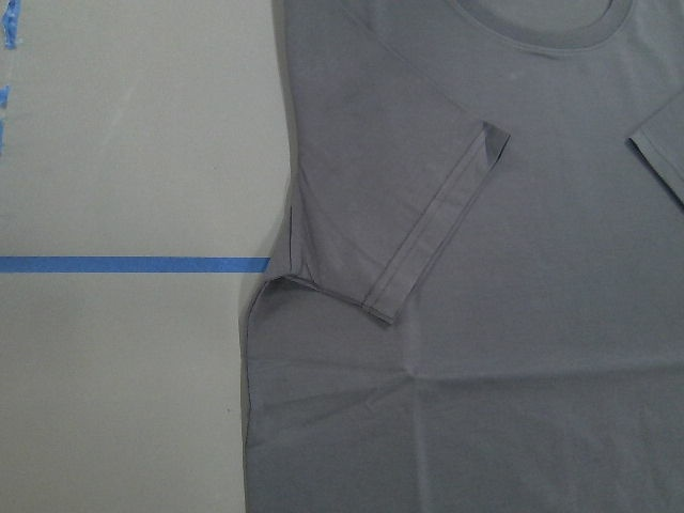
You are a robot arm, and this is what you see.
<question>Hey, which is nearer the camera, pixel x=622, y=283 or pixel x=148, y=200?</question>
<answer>Pretty sure it's pixel x=148, y=200.</answer>
